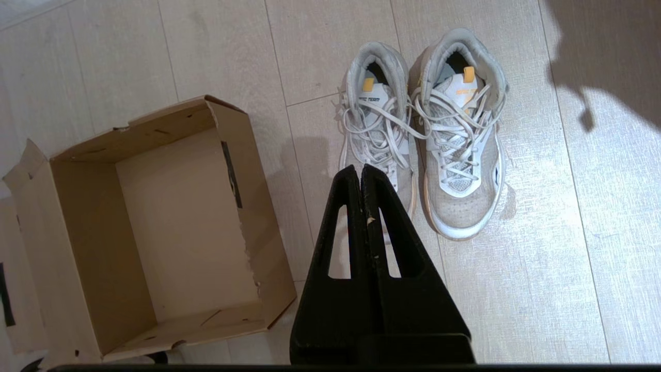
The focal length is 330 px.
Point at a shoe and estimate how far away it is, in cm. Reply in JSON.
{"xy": [460, 93], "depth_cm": 42.6}
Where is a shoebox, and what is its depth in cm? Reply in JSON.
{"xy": [145, 216], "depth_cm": 65.5}
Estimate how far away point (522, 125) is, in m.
0.475
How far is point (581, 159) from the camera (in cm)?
45.9
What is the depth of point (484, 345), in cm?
50.7
